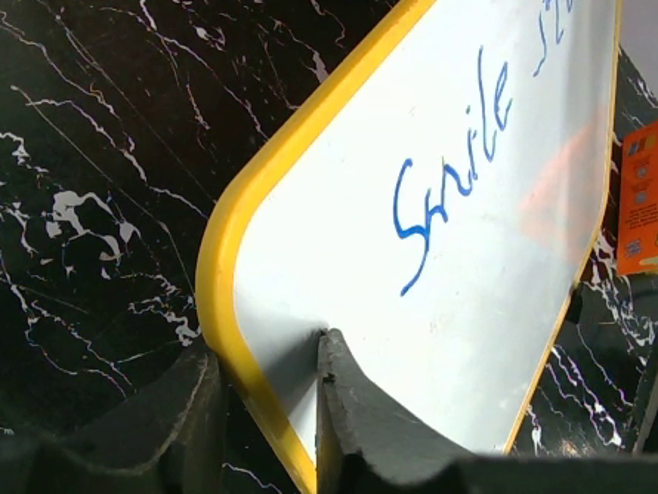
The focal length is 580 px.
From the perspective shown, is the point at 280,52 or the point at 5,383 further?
the point at 280,52

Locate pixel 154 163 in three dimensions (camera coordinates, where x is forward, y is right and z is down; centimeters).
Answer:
(29.0, -9.0, -4.3)

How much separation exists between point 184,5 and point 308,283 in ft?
0.833

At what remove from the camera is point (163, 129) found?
0.979 ft

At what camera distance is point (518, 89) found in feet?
0.789

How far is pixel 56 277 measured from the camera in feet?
0.809

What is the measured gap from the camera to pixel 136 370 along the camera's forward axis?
0.842ft

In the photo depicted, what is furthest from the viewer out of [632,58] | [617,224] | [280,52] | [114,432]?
[632,58]

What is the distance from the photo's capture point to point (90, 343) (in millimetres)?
248

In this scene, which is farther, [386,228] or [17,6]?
[17,6]

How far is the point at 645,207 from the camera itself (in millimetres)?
523

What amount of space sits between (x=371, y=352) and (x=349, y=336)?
1.6cm

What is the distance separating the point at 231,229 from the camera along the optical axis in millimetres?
110

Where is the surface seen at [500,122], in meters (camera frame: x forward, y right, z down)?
(0.229, 0.065, -0.048)

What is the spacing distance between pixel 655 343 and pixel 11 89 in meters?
0.538

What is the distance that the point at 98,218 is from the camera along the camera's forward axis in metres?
0.265

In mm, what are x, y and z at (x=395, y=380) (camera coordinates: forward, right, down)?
(189, 21, 44)

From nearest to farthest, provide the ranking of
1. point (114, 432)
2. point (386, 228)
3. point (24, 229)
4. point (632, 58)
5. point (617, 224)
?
point (114, 432) → point (386, 228) → point (24, 229) → point (617, 224) → point (632, 58)

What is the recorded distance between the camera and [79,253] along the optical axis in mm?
255

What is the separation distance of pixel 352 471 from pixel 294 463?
82mm

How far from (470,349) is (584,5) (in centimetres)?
18.5

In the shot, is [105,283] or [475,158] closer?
[475,158]

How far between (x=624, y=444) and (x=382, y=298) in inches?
15.28
